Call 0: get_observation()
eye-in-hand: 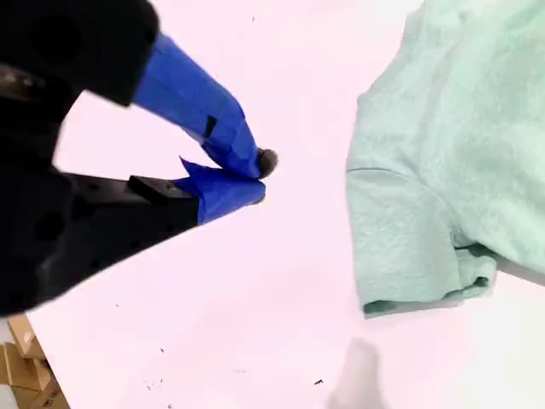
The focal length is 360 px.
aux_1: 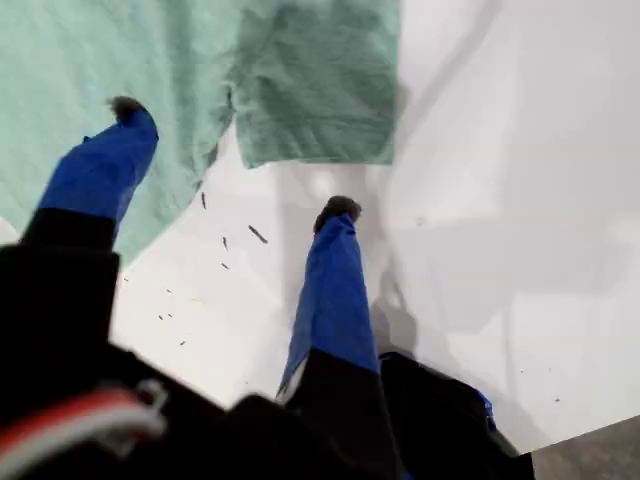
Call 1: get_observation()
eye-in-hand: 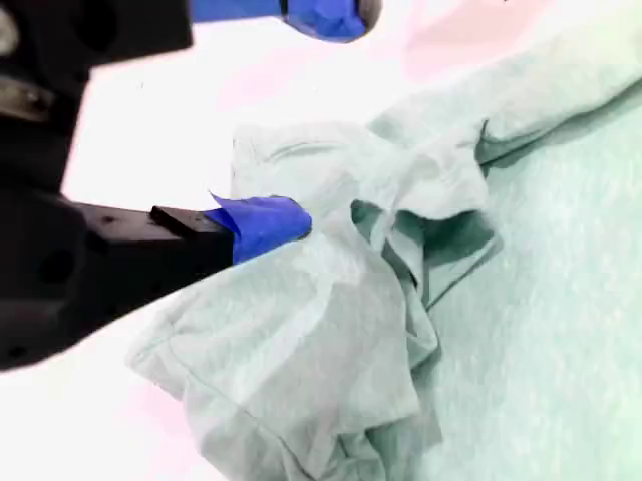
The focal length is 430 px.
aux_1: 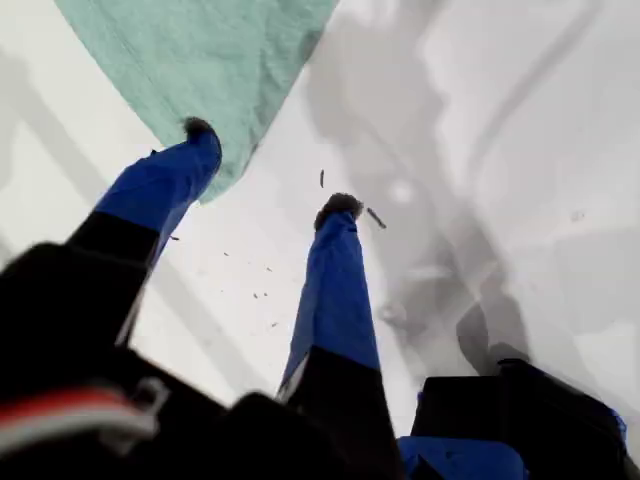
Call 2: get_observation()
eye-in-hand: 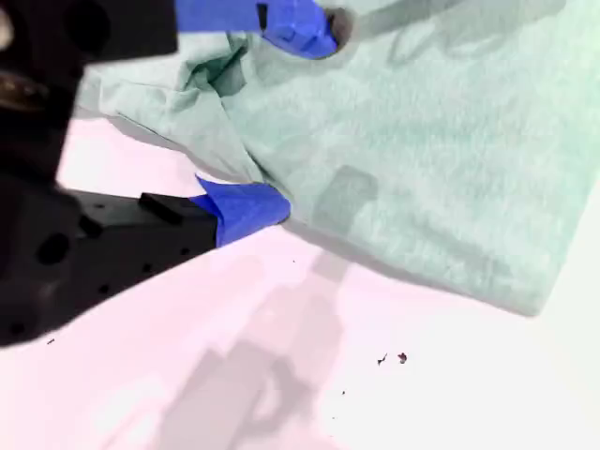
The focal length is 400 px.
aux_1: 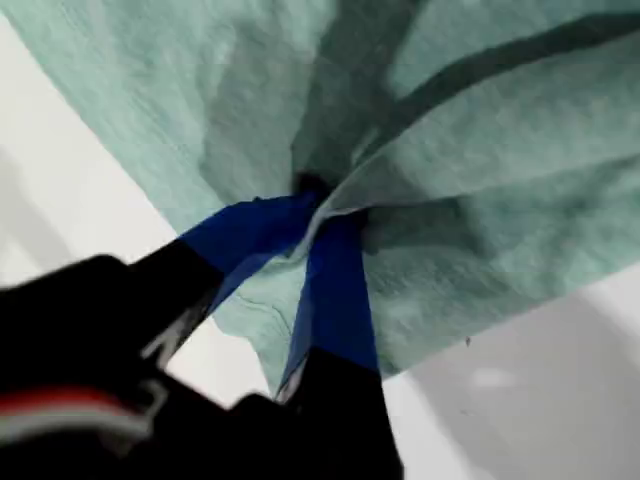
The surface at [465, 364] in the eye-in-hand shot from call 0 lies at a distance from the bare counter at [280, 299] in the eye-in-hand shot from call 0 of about 102 mm.
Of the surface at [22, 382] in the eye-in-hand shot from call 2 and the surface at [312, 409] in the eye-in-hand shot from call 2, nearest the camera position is the surface at [312, 409] in the eye-in-hand shot from call 2.
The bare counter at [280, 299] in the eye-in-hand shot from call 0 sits 217 mm from the camera.
